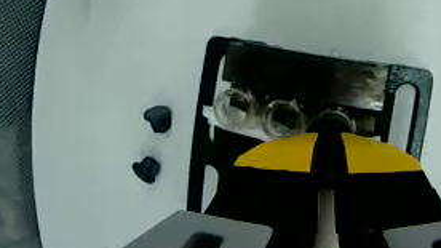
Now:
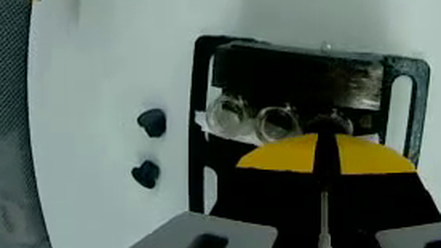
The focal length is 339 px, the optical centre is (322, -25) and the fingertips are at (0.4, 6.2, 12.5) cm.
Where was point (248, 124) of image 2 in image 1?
[254, 119]
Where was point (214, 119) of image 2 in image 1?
[222, 111]
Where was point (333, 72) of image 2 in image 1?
[339, 72]
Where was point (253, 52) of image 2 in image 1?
[263, 51]
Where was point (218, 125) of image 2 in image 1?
[225, 118]
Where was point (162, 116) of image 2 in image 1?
[167, 112]
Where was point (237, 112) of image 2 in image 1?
[244, 108]
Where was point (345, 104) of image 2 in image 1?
[350, 103]
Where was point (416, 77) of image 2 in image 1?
[419, 85]
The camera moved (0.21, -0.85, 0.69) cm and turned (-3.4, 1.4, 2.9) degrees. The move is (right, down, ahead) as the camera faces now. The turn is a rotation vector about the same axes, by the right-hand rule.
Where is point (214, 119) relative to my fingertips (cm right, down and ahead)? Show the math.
Match in image 1: (222, 111)
Lens distortion: noticeable, but triangulation still works here
Without the rotation = (222, 111) rotated by (3.4, -1.4, -2.9) degrees = (222, 94)
Disparity in y = 94 - 119 = -25 px
Pixels from centre = 94 - (-25) = 119 px
Depth = (focal length * move down - pixels from centre * move ahead) / disparity = (339 * (-0.85) - 119 * 0.69) / (-25) = (-288.15 - 82.11) / (-25) = -370.26 / (-25) = 14.8 cm
Right of the camera ~ -5.2 cm
Down from the camera ~ 7.0 cm
From the fingertips = (right, down, depth) - fingertips = (-5.2, 7.0, 14.8) - (0.4, 6.2, 12.5) = (-5.6, 0.8, 2.3) cm
Is that point where the fingertips would close? no
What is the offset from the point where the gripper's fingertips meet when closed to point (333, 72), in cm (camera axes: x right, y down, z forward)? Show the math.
Match in image 1: (339, 72)
Lens distortion: small
Without the rotation = (339, 72) rotated by (3.4, -1.4, -2.9) degrees = (335, 50)
Disparity in y = 50 - 72 = -22 px
Pixels from centre = 50 - (-25) = 75 px
Depth = (focal length * move down - pixels from centre * move ahead) / disparity = (339 * (-0.85) - 75 * 0.69) / (-22) = (-288.15 - 51.75) / (-22) = -339.9 / (-22) = 15.4 cm
Right of the camera ~ 0.5 cm
Down from the camera ~ 4.6 cm
From the fingertips = (right, down, depth) - fingertips = (0.5, 4.6, 15.4) - (0.4, 6.2, 12.5) = (0.1, -1.6, 2.9) cm
Is that point where the fingertips would close? no
